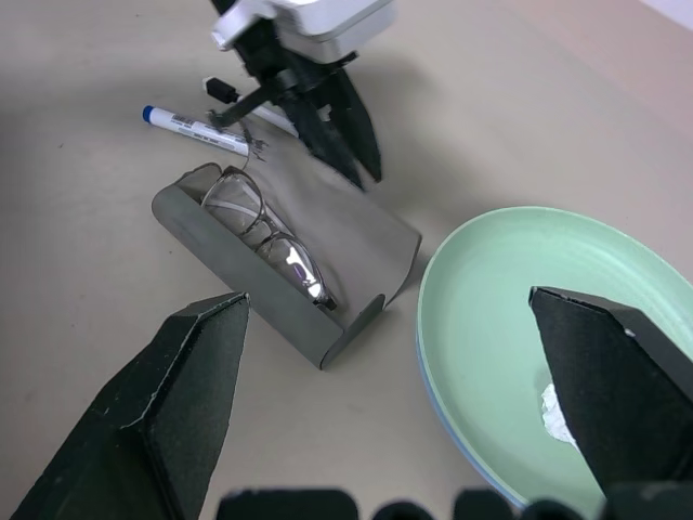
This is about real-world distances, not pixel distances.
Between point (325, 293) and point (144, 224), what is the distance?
120mm

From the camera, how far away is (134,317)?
0.22 m

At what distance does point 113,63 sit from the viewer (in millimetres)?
322

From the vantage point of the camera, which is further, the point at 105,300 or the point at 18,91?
the point at 18,91

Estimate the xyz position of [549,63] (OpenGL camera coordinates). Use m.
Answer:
(0.203, 0.192, -0.408)

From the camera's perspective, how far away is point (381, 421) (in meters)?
0.21

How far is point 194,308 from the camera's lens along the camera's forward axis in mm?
81

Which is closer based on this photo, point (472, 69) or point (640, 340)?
point (640, 340)

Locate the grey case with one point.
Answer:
[357,244]

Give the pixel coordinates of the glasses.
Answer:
(271, 232)

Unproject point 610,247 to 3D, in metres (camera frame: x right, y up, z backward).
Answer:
(0.170, 0.008, -0.265)

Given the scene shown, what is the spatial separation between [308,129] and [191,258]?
97 mm

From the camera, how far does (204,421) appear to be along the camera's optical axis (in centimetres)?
7.5

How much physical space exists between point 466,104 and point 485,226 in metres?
0.16

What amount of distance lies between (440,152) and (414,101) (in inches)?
2.38

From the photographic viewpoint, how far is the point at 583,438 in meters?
0.08

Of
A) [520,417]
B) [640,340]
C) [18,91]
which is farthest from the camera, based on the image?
[18,91]

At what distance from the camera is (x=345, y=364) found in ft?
0.72

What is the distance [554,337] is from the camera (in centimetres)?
8.9
